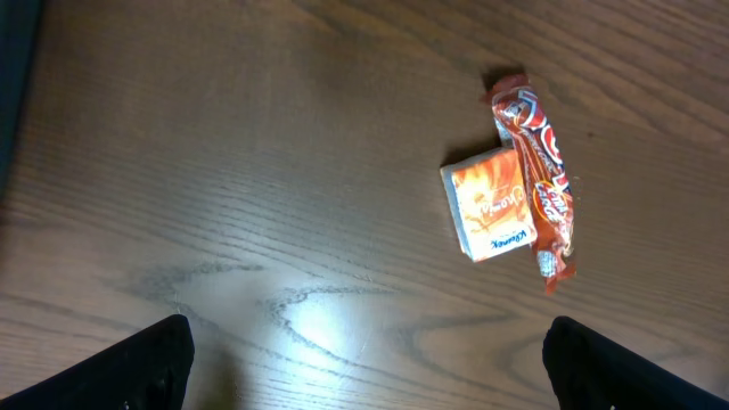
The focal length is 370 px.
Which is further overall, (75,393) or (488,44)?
(488,44)

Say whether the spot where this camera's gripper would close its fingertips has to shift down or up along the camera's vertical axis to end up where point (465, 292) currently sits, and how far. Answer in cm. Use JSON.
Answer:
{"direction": "down", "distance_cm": 3.9}

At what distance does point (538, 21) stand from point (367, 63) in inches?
5.10

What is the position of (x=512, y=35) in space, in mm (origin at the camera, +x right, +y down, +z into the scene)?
(106, -124, 269)

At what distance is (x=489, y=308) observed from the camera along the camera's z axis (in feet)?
1.037

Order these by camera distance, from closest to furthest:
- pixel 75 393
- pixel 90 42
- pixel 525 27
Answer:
pixel 75 393 < pixel 90 42 < pixel 525 27

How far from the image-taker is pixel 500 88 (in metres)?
0.271

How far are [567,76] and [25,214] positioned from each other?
0.408 meters

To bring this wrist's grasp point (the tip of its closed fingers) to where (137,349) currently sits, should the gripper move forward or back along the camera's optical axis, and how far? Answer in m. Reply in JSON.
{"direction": "back", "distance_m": 0.020}

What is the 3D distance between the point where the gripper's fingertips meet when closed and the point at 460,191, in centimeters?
18.3

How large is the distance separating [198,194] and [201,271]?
0.060 metres

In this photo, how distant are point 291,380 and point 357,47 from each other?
0.886ft

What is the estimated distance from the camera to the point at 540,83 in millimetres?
278

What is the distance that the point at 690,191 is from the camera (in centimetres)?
31.3

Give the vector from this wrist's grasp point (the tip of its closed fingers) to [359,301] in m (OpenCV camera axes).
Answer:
(-0.006, 0.044, 0.206)

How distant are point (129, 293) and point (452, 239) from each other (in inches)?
9.99

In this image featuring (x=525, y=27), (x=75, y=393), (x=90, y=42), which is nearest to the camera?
(x=75, y=393)

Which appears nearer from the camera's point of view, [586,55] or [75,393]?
[75,393]

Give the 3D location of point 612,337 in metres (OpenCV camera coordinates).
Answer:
(0.226, 0.122, 0.338)

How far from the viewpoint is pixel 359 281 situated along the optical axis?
0.977ft

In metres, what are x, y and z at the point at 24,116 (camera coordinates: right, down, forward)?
(-0.229, -0.059, 0.245)

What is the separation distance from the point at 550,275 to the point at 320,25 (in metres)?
0.253

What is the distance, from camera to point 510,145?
271 millimetres

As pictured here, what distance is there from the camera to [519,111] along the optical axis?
0.829ft

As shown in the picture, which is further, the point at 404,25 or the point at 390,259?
the point at 390,259

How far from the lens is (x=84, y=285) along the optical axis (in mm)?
273

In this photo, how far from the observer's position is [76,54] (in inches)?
9.47
